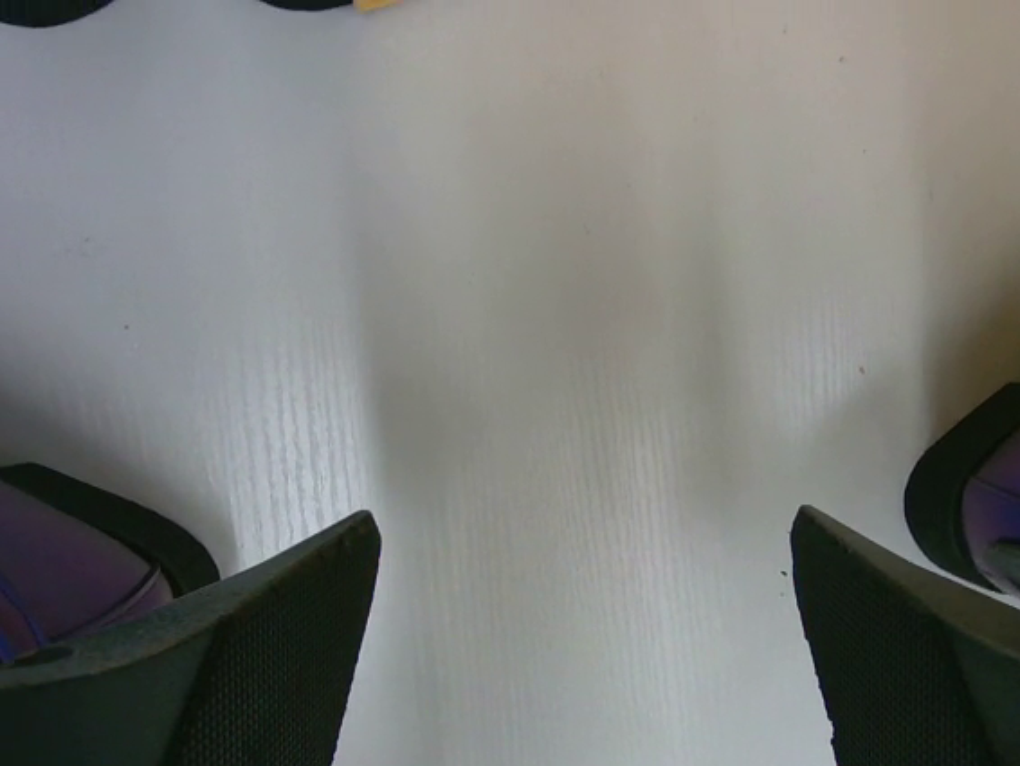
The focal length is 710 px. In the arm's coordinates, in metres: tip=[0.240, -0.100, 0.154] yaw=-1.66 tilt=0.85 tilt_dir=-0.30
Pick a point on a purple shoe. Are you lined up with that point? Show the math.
Purple shoe: at (91, 559)
Going straight down, the gripper lands at: (501, 462)
Gap right in the image ≈ -0.127 m
Gap up in the image ≈ -0.020 m
Image right, in the arm's axes = (cos(yaw), sin(yaw)) = (cos(-1.66), sin(-1.66)) = (-0.089, -0.996)
Image up, in the arm's axes = (-sin(yaw), cos(yaw)) = (0.996, -0.089)
Move = gap right × image right + gap up × image up = -0.127 × (-0.089, -0.996) + (-0.020) × (0.996, -0.089) = (-0.009, 0.128) m
New position = tip + move = (0.240, -0.100) + (-0.009, 0.128) = (0.231, 0.028) m
Distance to move = √((-0.009)² + 0.128²) = 0.128 m
Lined up (within 0.02 m)? 0.128 ≥ 0.02, so no
